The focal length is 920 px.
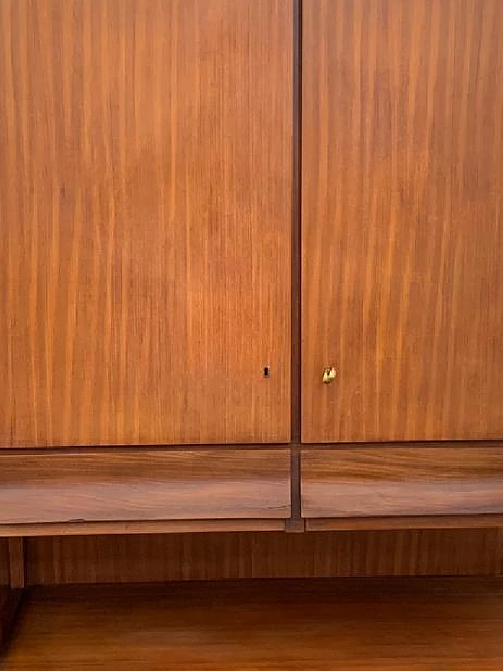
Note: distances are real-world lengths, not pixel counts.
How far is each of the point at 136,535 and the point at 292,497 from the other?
56 centimetres

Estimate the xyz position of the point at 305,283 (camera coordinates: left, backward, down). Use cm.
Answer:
(-9, -152, -9)

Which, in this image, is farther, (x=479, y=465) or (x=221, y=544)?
(x=221, y=544)

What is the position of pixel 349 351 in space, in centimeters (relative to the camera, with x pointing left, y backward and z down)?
(-17, -155, 3)

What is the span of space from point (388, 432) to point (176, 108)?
646 mm

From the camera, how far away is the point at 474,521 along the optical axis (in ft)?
5.29

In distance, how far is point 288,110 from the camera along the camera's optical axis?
1470mm

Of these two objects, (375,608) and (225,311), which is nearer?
(225,311)

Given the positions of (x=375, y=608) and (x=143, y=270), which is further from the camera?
(x=375, y=608)

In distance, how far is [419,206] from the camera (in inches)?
59.4

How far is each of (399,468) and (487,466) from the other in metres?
0.16

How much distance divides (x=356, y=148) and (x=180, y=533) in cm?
97

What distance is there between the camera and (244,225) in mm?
1502

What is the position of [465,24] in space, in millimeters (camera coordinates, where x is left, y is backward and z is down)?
(-340, -1454, -494)

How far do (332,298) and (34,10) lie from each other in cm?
65

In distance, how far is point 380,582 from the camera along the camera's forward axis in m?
2.01

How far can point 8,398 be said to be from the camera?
5.07ft

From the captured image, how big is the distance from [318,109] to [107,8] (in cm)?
36

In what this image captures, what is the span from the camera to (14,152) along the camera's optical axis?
57.9 inches

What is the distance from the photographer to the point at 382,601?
1937mm

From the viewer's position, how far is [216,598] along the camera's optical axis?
77.3 inches
